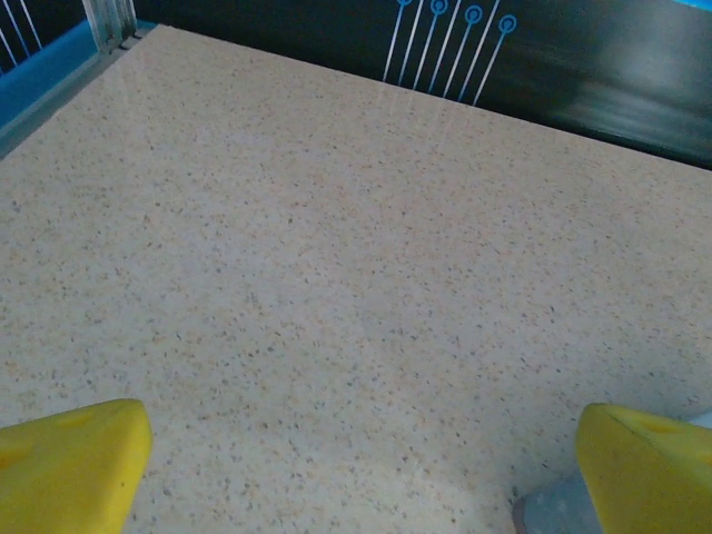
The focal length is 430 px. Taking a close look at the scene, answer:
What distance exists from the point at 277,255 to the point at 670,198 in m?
0.420

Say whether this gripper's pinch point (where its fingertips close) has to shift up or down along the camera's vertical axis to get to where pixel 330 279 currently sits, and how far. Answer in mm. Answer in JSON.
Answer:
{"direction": "up", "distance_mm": 25}

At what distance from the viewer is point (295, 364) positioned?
0.869 feet

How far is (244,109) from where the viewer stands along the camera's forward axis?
0.418 metres

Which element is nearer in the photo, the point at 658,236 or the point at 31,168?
the point at 31,168

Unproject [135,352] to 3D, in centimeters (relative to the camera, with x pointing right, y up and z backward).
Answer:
(-12.9, -5.0, -25.2)

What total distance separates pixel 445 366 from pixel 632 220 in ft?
0.897

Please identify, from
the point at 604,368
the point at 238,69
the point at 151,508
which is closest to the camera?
the point at 151,508

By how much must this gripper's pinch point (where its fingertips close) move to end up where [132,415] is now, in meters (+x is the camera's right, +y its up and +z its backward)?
(-0.047, 0.004, 0.006)

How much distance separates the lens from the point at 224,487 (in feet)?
0.713

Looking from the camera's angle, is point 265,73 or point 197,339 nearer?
point 197,339

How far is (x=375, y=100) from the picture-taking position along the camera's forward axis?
471 mm

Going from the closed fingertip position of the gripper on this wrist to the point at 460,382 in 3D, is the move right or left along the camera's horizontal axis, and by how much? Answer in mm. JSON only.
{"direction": "right", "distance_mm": 65}

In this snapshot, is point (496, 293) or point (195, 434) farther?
point (496, 293)

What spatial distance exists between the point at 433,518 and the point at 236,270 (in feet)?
0.636

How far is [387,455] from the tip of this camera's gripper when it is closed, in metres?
0.165

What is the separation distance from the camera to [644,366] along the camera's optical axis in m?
0.311

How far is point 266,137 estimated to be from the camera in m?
0.398

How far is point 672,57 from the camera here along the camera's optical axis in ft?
1.472

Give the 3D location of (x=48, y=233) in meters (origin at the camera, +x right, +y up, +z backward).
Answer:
(-0.210, 0.023, -0.293)

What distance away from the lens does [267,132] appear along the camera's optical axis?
0.403 metres

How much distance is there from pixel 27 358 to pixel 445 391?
24.4 centimetres

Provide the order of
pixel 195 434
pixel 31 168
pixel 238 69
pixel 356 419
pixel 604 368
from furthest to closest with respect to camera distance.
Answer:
pixel 238 69 > pixel 31 168 > pixel 604 368 > pixel 356 419 > pixel 195 434

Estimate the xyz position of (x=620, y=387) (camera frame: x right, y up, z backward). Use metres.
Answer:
(0.182, -0.084, -0.296)

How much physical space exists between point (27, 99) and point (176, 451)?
363 mm

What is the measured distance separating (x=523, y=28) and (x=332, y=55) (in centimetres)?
21.2

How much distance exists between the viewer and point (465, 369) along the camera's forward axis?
11.16 inches
